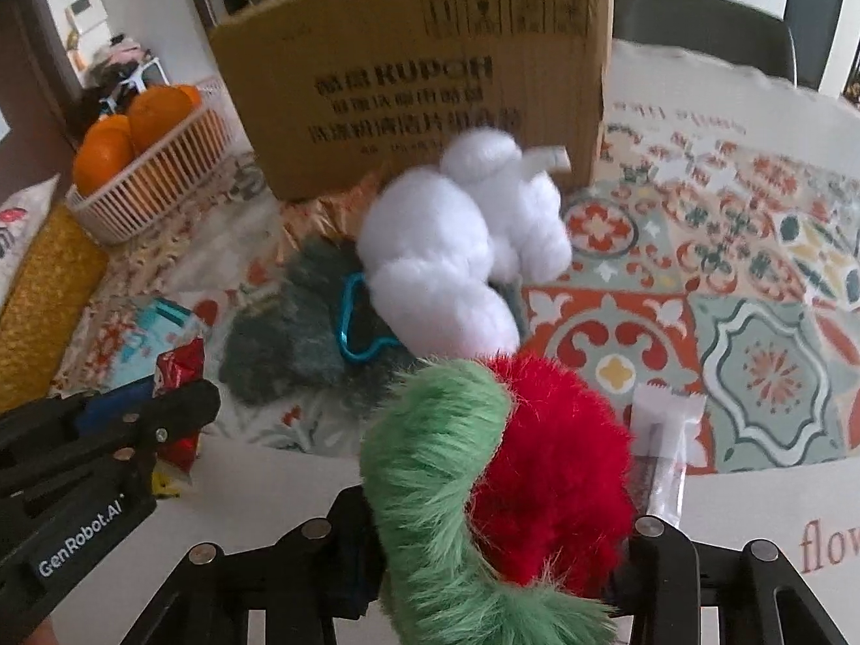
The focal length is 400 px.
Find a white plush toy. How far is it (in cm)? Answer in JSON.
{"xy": [479, 220], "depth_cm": 14.8}
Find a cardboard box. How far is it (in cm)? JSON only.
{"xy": [352, 76], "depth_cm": 18.0}
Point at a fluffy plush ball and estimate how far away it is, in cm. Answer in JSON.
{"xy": [508, 644], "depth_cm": 5.7}
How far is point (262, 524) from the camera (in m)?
0.156
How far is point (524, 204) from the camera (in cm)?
15.3
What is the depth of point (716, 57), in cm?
44.2
